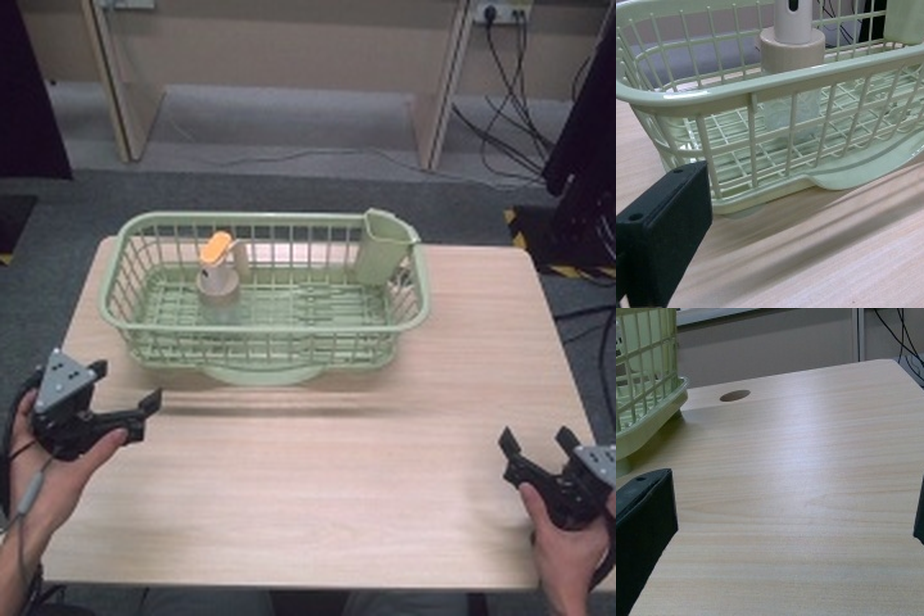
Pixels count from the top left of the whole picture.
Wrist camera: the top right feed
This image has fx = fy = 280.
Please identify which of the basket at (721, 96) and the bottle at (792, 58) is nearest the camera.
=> basket
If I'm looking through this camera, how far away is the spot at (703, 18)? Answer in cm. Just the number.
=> 154.9
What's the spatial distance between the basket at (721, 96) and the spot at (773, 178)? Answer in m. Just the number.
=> 0.106
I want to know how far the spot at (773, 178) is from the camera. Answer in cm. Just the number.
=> 23.8
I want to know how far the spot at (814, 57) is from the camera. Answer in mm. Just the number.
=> 241
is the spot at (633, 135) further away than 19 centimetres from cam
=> yes
